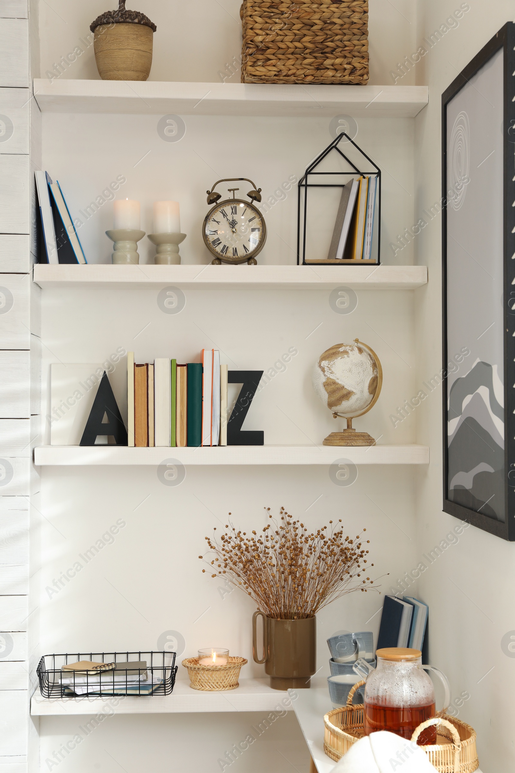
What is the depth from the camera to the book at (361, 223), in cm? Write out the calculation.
Edge pixels: (363, 176), (356, 258)
Physical size parallel to the image plane: about 22.8 cm
Size in the image = sqrt((363 - 356)^2 + (258 - 176)^2) = 82 px
Focal length: about 670 px
Depth = focal length * physical size / size in the image = 670 * 22.8 / 82 = 186.3 cm
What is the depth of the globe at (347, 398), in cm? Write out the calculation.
Edge pixels: (355, 339), (355, 446)
Physical size parallel to the image plane: about 29.4 cm
Size in the image = 446 - 339 = 107 px
Depth = focal length * physical size / size in the image = 670 * 29.4 / 107 = 184.1 cm
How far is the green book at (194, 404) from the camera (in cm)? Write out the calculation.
Edge pixels: (194, 363), (194, 446)
Physical size parallel to the image plane: about 22.8 cm
Size in the image = 446 - 363 = 83 px
Depth = focal length * physical size / size in the image = 670 * 22.8 / 83 = 184.0 cm
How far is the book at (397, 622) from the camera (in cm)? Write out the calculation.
Edge pixels: (399, 598), (391, 647)
Physical size parallel to the image plane: about 13.7 cm
Size in the image = sqrt((399 - 391)^2 + (647 - 598)^2) = 50 px
Depth = focal length * physical size / size in the image = 670 * 13.7 / 50 = 183.6 cm
